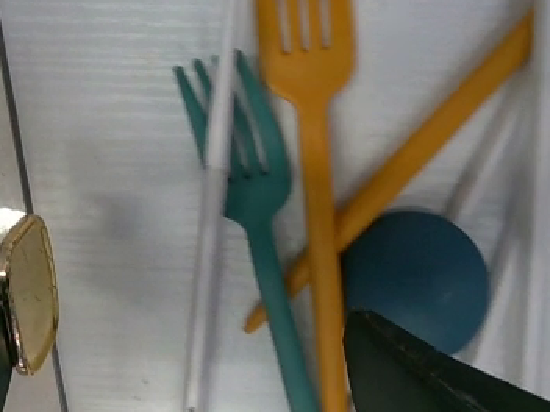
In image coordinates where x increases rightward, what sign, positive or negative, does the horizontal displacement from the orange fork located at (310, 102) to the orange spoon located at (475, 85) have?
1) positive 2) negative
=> 1) positive
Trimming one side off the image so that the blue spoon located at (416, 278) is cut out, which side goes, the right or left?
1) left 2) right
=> 2) right
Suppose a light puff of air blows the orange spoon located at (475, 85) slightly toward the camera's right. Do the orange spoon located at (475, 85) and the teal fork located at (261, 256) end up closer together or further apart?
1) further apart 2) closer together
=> 1) further apart
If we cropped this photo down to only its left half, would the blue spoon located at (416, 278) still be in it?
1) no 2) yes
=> 1) no
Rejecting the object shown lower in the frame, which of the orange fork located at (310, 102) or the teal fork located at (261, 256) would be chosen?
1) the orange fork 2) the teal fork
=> 1) the orange fork
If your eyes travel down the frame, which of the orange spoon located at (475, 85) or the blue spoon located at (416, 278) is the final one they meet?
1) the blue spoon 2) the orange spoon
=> 1) the blue spoon
